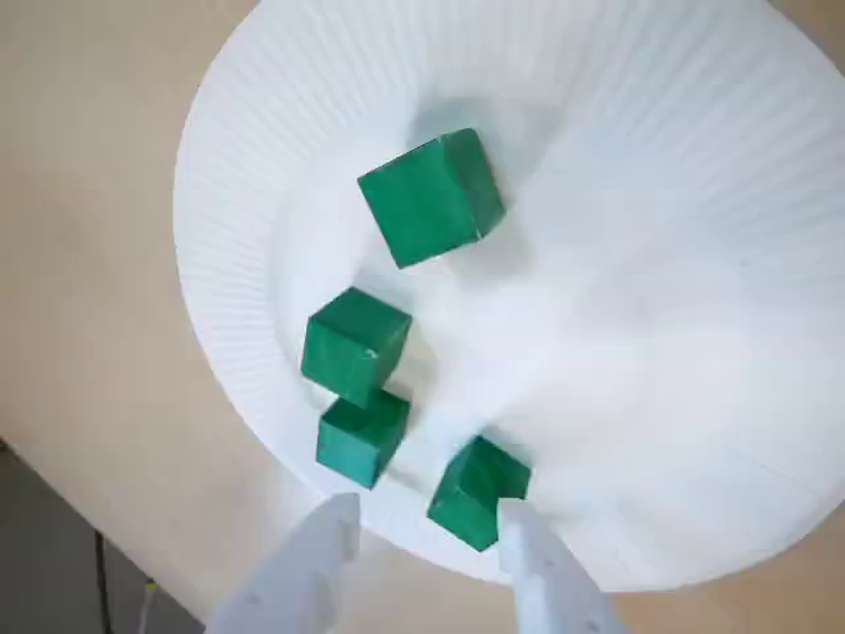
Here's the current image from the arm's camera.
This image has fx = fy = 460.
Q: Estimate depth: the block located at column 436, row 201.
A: 9.1 centimetres
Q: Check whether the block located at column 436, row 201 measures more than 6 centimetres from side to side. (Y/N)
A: N
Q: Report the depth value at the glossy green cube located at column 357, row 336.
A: 11.7 centimetres
